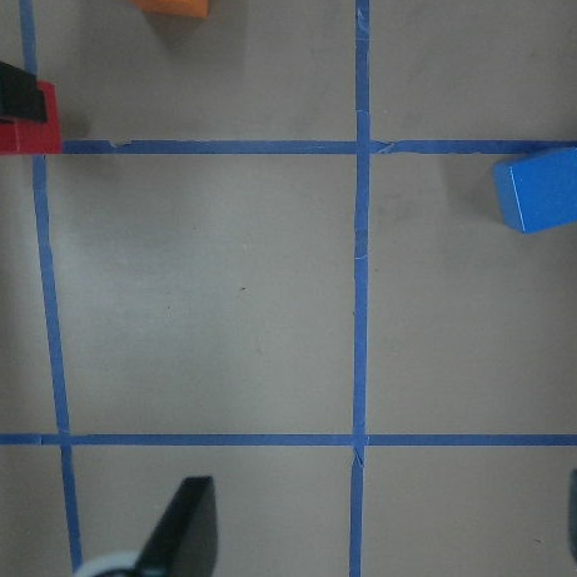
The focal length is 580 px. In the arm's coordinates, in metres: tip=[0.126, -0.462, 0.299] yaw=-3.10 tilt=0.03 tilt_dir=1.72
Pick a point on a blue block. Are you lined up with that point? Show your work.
Blue block: pixel (541, 188)
Where the gripper would land: (360, 296)
Offset right in the image ≈ 0.124 m
Offset up in the image ≈ 0.082 m
Image right, in the arm's axes = (cos(yaw), sin(yaw)) = (cos(-3.10), sin(-3.10)) = (-0.999, -0.042)
Image up, in the arm's axes = (-sin(yaw), cos(yaw)) = (0.042, -0.999)
Move = offset right × image right + offset up × image up = 0.124 × (-0.999, -0.042) + 0.082 × (0.042, -0.999) = (-0.120, -0.087) m
Target = tip + move = (0.126, -0.462) + (-0.120, -0.087) = (0.006, -0.549) m
Distance to move = √((-0.120)² + (-0.087)²) = 0.148 m
Lined up (within 0.02 m)? 0.148 ≥ 0.02, so no
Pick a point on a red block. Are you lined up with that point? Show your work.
Red block: pixel (15, 138)
Where the gripper would land: (360, 296)
Offset right in the image ≈ -0.229 m
Offset up in the image ≈ 0.125 m
Image right, in the arm's axes = (cos(yaw), sin(yaw)) = (cos(-3.10), sin(-3.10)) = (-0.999, -0.042)
Image up, in the arm's axes = (-sin(yaw), cos(yaw)) = (0.042, -0.999)
Move = offset right × image right + offset up × image up = -0.229 × (-0.999, -0.042) + 0.125 × (0.042, -0.999) = (0.234, -0.115) m
Target = tip + move = (0.126, -0.462) + (0.234, -0.115) = (0.360, -0.577) m
Distance to move = √(0.234² + (-0.115)²) = 0.261 m
Lined up (within 0.02 m)? 0.261 ≥ 0.02, so no
